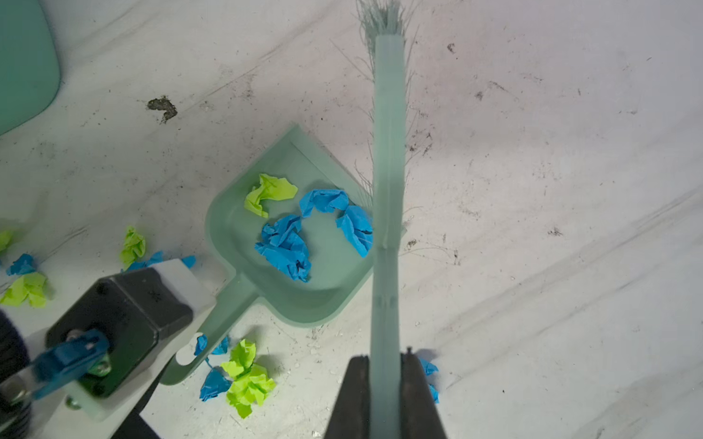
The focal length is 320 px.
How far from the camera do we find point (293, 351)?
310 mm

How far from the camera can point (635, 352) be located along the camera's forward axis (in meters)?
0.278

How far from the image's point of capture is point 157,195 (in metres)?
0.334

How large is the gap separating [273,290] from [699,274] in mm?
393

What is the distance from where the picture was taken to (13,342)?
0.111m

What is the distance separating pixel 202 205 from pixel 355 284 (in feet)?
0.546

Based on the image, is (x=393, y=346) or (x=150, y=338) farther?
(x=150, y=338)

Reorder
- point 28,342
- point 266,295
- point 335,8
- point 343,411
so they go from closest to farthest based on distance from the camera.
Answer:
point 343,411 < point 28,342 < point 266,295 < point 335,8

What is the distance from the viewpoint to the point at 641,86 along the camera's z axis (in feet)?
0.951

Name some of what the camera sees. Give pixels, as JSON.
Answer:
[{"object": "green brush", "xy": [388, 136]}]

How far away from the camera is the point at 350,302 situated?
30.8 centimetres

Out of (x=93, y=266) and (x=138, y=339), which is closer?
(x=138, y=339)

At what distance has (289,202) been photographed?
318mm

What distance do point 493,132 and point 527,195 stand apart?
66 mm

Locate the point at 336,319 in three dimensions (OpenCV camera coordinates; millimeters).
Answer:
(-12, 86, 308)

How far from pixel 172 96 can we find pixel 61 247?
0.565 feet

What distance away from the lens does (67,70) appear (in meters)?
0.353

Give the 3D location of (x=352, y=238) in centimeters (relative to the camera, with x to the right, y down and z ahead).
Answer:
(0.3, 1.5, 30.2)
